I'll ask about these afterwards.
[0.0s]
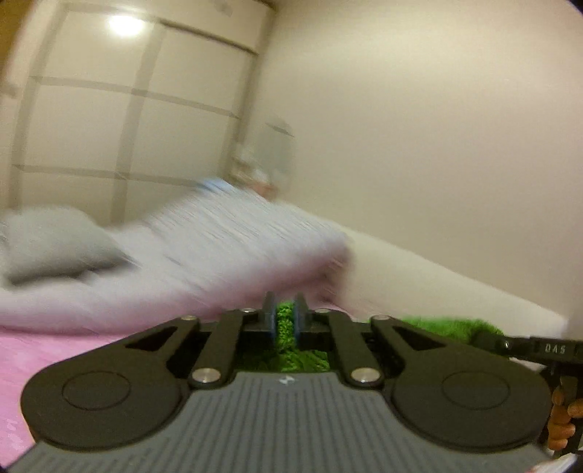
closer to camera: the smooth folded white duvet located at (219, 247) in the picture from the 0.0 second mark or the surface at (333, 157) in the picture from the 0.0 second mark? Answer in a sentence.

Between the surface at (333, 157) in the picture from the 0.0 second mark and the smooth folded white duvet located at (219, 247) in the picture from the 0.0 second mark, the nearer to the camera turns out to be the smooth folded white duvet located at (219, 247) in the picture from the 0.0 second mark.

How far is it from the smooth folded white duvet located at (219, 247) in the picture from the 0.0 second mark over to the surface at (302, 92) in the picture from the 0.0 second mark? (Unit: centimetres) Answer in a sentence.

Taking depth into account, the smooth folded white duvet located at (219, 247) in the picture from the 0.0 second mark and the surface at (302, 92) in the picture from the 0.0 second mark are 132.5 centimeters apart.

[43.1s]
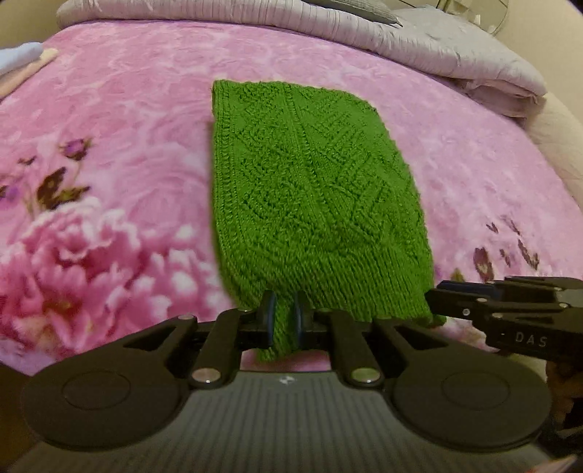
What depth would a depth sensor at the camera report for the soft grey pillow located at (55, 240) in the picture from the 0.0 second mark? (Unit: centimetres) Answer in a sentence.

The soft grey pillow located at (55, 240) in the picture from the 0.0 second mark is at a depth of 55.4 centimeters.

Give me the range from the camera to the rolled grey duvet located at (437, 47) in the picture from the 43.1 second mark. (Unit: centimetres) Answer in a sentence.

The scene depth at the rolled grey duvet located at (437, 47) in the picture from the 43.1 second mark is 68.0 centimeters.

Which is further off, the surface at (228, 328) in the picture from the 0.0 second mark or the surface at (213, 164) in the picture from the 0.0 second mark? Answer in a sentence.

Of the surface at (228, 328) in the picture from the 0.0 second mark and the surface at (213, 164) in the picture from the 0.0 second mark, the one with the larger depth is the surface at (213, 164) in the picture from the 0.0 second mark.

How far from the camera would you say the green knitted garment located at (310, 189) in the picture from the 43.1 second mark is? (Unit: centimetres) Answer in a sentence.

Seen from the camera, the green knitted garment located at (310, 189) in the picture from the 43.1 second mark lies at a depth of 20.1 centimeters.

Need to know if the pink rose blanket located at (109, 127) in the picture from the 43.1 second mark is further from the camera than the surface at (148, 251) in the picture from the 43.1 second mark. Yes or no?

yes

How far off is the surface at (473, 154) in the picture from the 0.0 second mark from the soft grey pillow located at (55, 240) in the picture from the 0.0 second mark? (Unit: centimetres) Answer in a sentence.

The Euclidean distance from the soft grey pillow located at (55, 240) in the picture from the 0.0 second mark to the surface at (473, 154) in the picture from the 0.0 second mark measures 147.3 centimeters.

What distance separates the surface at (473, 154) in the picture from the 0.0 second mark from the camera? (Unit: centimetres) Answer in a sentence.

The surface at (473, 154) in the picture from the 0.0 second mark appears at a camera distance of 87.4 centimeters.

